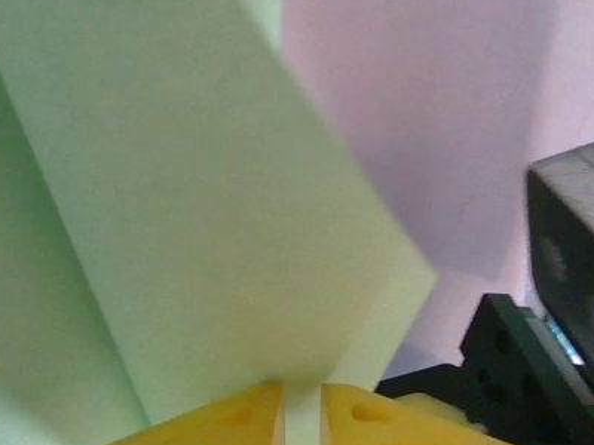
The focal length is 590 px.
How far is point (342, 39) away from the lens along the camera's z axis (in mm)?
132

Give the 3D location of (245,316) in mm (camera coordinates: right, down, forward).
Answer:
(-8, 15, 92)

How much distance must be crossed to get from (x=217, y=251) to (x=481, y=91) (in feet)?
0.485

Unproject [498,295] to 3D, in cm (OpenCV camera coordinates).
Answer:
(5.8, 2.1, 17.0)

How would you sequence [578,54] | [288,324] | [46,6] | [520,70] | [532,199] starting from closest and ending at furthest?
[46,6] < [288,324] < [532,199] < [520,70] < [578,54]

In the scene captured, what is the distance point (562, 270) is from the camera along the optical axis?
128 mm

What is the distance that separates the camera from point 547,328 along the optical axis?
0.165 m

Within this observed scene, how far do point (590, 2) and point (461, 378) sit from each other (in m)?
0.217

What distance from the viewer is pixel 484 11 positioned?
0.188 meters

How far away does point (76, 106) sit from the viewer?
0.249 ft

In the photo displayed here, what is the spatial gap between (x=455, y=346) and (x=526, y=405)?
10.6cm

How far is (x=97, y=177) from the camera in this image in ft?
0.264

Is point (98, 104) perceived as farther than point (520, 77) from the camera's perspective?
No

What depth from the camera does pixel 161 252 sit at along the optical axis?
8.6cm

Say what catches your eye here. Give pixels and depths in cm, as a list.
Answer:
- sheet (159, 138): 7.9 cm

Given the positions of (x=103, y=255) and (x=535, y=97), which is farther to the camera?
(x=535, y=97)

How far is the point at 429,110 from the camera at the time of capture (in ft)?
0.577

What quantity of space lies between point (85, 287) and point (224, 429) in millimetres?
36
